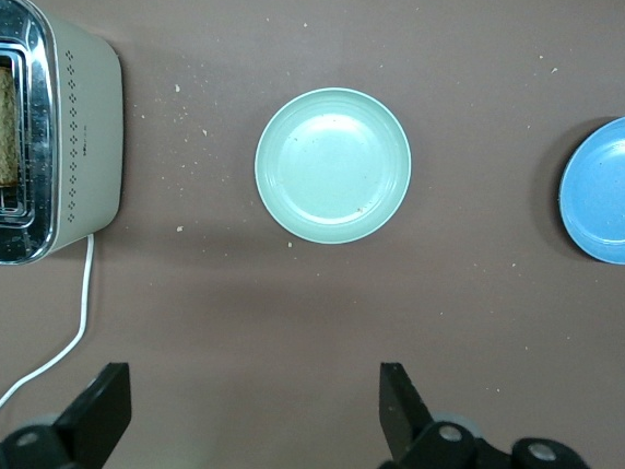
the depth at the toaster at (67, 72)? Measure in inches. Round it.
Roughly 16 inches.
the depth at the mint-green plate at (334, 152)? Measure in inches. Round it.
Roughly 22 inches.
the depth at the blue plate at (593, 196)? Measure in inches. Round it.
Roughly 22 inches.
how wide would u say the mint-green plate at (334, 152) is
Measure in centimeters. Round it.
Close to 20 centimeters.
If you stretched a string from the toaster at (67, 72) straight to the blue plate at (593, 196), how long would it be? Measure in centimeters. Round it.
Roughly 64 centimeters.
